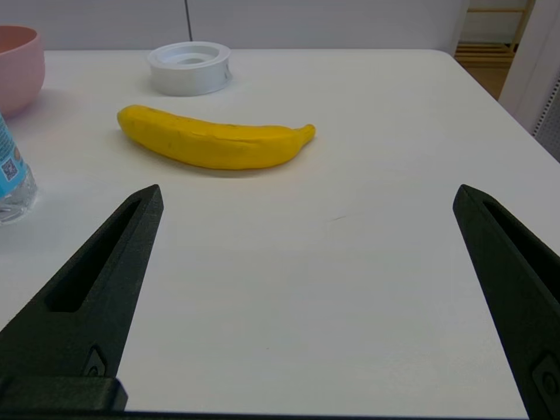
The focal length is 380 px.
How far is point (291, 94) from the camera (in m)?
0.489
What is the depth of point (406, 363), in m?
0.230
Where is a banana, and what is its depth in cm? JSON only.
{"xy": [214, 145], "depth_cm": 34.0}
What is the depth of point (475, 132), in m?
0.418
